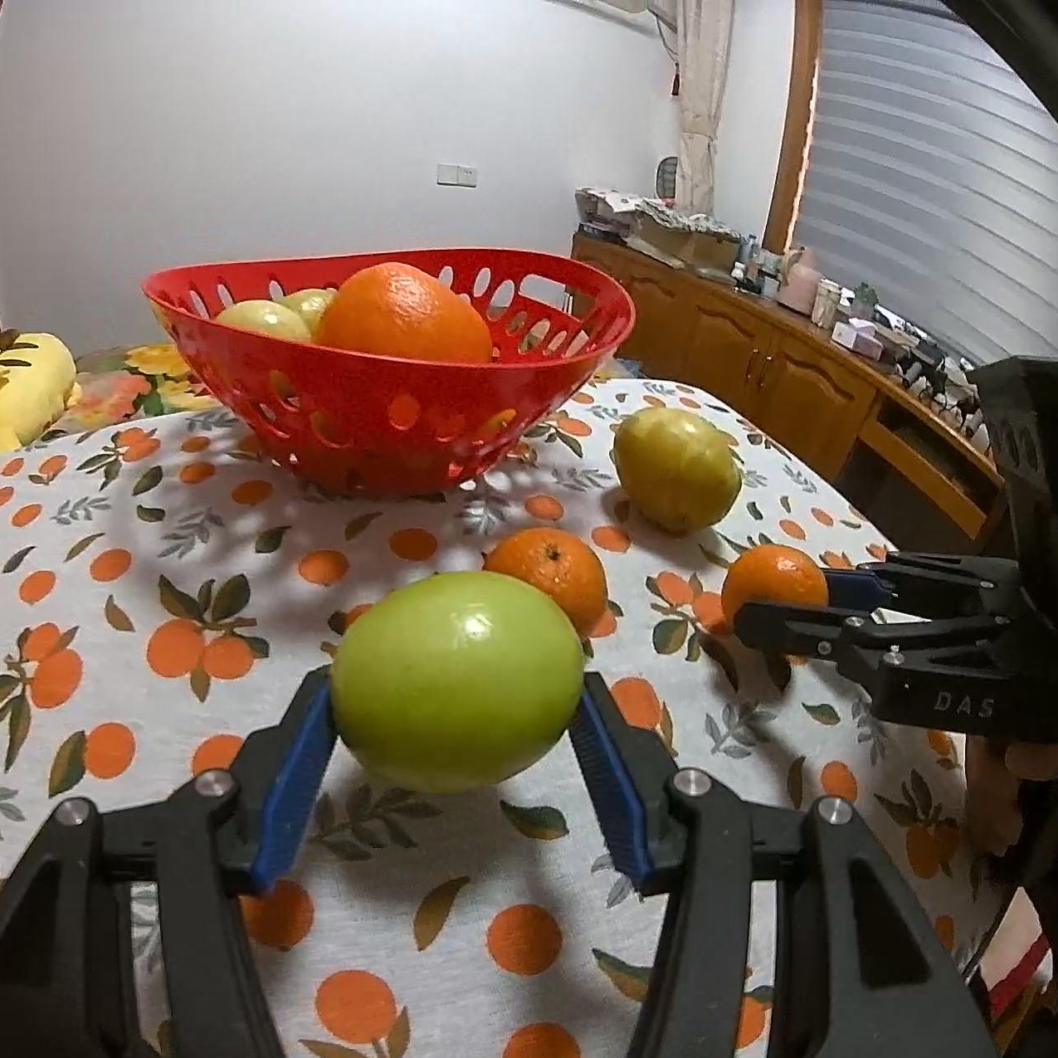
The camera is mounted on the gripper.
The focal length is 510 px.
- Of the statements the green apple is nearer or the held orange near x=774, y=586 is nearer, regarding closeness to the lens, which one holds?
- the green apple is nearer
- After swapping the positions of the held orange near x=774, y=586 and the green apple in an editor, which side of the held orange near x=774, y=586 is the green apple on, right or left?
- right
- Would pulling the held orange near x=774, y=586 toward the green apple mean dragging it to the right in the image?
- no
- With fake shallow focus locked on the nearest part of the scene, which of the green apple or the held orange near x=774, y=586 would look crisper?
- the green apple
